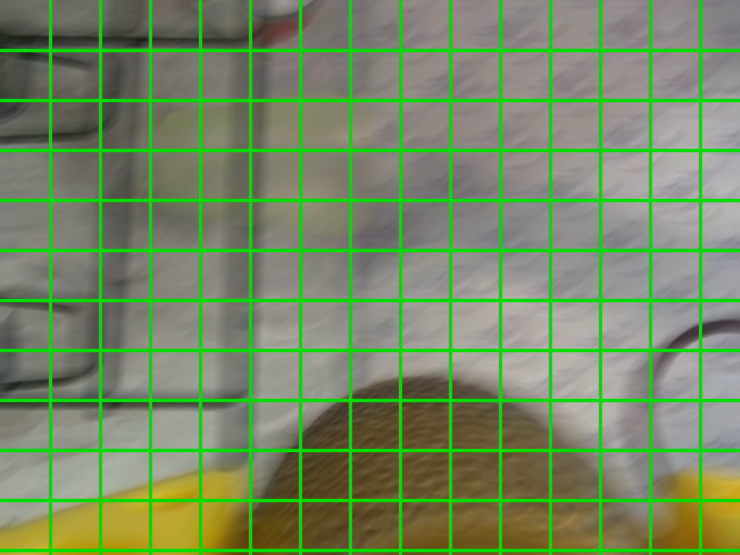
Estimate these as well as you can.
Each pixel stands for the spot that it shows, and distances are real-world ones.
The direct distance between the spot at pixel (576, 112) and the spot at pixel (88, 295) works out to 552 mm.
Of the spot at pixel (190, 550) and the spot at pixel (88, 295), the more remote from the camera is the spot at pixel (88, 295).
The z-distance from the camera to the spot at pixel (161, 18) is 401 mm.
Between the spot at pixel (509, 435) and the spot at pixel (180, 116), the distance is 356 mm.
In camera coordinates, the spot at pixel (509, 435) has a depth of 85 mm.
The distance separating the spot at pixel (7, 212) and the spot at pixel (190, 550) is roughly 275 mm.
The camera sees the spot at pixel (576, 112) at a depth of 723 mm.
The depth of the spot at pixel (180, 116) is 398 mm.
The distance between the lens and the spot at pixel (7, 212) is 307 mm.
